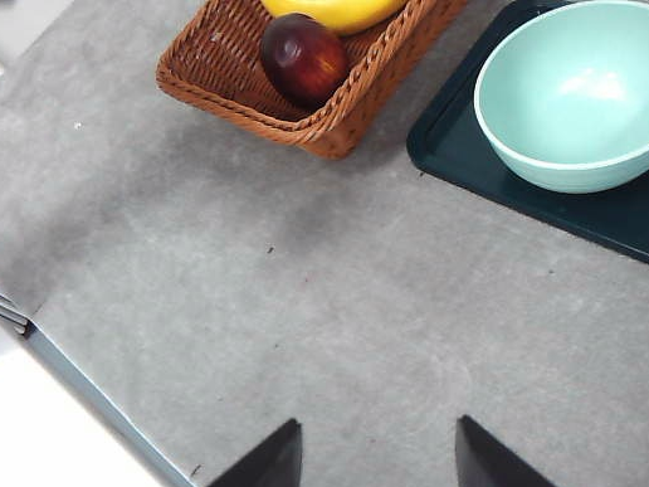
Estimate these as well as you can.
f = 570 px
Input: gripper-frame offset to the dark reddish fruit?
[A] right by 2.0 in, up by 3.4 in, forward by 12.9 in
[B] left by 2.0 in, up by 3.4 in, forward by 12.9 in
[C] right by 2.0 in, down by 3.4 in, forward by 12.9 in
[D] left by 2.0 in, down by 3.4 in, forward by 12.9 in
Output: B
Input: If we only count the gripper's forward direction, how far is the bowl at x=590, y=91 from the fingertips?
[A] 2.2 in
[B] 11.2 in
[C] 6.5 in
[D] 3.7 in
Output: B
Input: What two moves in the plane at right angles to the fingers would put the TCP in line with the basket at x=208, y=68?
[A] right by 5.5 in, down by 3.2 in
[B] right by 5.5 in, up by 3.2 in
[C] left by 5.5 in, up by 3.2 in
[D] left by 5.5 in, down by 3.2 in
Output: C
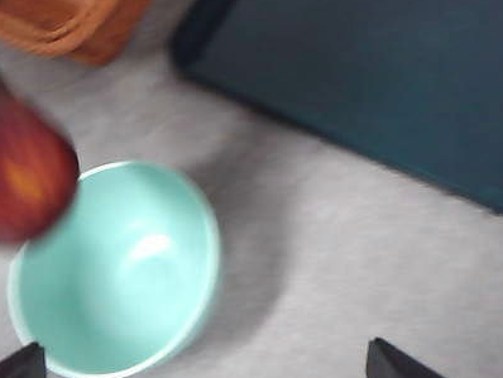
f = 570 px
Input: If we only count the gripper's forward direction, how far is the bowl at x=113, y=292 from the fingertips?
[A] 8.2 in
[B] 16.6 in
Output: A
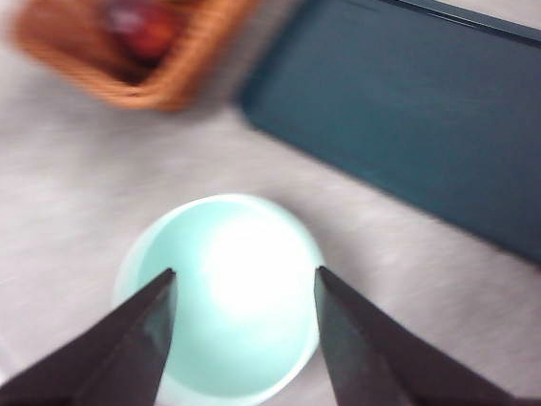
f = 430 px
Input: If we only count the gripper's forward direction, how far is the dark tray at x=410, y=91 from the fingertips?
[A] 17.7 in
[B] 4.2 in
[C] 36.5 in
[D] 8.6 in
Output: D
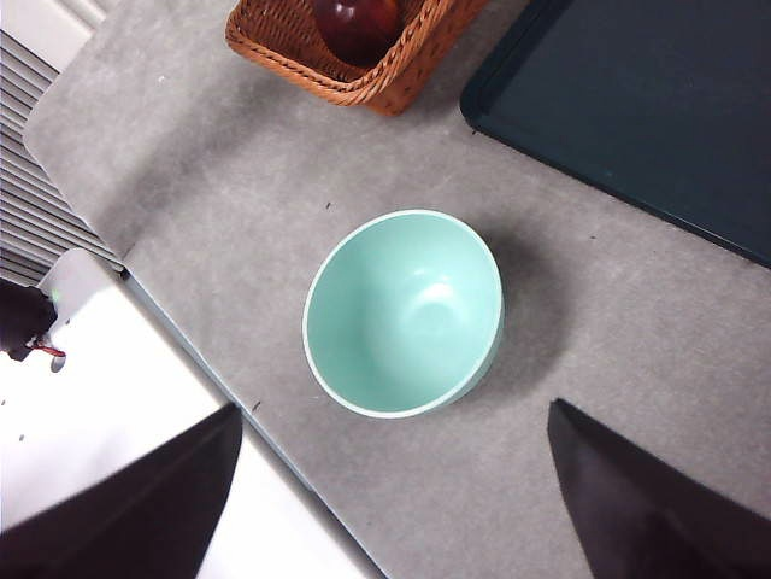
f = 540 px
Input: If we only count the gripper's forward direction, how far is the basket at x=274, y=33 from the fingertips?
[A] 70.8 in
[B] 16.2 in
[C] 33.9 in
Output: B
